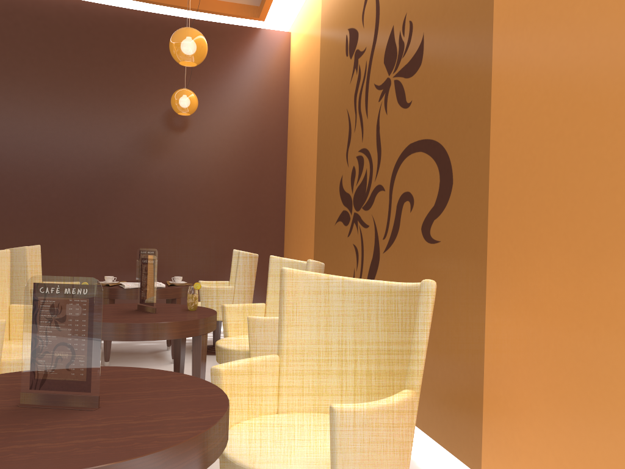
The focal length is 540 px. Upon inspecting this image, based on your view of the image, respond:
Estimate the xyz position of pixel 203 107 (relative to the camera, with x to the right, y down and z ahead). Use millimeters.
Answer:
(-1336, -1561, 6638)

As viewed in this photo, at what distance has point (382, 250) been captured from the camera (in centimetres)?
364

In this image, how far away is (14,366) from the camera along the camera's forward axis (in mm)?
2844

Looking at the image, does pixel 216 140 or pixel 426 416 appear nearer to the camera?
pixel 426 416

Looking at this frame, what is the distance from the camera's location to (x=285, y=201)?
6.90m

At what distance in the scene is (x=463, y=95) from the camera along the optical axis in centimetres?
267

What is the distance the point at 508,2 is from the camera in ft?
7.65

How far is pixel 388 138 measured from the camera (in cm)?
360

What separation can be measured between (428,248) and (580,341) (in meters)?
1.21

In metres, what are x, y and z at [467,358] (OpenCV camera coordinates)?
(0.73, 0.58, 2.56)

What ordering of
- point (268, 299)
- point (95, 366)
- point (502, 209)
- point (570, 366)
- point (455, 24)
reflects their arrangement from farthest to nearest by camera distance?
point (268, 299)
point (455, 24)
point (502, 209)
point (570, 366)
point (95, 366)

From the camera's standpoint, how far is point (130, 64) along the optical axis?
20.9 ft

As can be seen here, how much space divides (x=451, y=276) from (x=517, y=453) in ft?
2.86

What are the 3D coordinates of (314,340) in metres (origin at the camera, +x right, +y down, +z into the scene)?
(0.01, 0.42, 2.14)

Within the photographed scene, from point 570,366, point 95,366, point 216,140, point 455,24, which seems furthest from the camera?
point 216,140

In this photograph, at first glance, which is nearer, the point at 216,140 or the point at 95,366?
the point at 95,366

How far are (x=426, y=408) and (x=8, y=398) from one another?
2.13 m

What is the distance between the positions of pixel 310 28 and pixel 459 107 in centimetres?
362

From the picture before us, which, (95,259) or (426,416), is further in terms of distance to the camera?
(95,259)

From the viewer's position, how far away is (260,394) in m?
2.05

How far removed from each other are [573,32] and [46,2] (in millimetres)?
5947

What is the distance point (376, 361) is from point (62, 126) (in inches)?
212

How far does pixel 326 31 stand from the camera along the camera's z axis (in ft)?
17.1
